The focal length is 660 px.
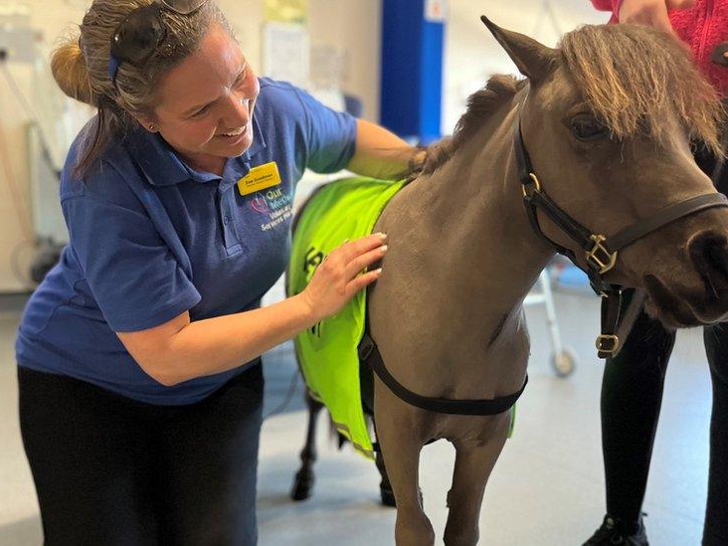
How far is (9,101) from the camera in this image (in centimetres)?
357

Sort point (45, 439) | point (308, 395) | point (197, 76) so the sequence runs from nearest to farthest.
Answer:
point (197, 76) → point (45, 439) → point (308, 395)

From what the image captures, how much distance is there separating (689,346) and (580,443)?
1.11 metres

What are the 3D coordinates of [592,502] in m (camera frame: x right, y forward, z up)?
(0.58, 1.67, -0.58)

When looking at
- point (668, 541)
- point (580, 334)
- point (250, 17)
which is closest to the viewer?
point (668, 541)

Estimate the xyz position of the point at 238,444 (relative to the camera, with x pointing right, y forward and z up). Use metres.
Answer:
(-0.24, 1.27, -0.33)

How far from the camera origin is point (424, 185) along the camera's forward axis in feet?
3.27

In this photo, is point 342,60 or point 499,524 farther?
point 342,60

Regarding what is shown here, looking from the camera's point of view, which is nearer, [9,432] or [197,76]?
[197,76]

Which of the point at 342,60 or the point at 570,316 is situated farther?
the point at 342,60

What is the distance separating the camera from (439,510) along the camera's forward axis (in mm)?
1626

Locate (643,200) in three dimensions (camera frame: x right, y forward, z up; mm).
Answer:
(287, 675, 74)

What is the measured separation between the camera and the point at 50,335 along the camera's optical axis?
1206mm

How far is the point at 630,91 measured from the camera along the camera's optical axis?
0.66 meters

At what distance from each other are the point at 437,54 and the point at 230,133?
3.61 meters

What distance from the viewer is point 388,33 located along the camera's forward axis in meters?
4.49

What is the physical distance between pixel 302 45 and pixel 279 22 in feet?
0.64

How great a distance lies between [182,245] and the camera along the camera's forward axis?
1.04 m

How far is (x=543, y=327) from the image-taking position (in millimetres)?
3430

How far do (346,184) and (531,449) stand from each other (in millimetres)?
1039

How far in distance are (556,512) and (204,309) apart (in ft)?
3.42

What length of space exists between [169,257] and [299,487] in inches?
37.0

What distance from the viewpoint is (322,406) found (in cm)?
181
